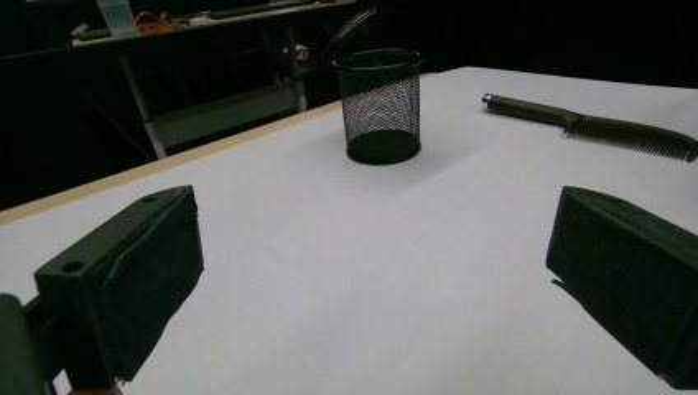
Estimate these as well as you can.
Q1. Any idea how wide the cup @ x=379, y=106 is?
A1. around 7.7 centimeters

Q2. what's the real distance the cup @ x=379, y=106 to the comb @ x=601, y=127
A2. around 23.8 centimeters

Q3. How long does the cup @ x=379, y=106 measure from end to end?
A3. around 11.8 centimeters

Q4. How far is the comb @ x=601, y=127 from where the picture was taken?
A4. around 37.2 centimeters

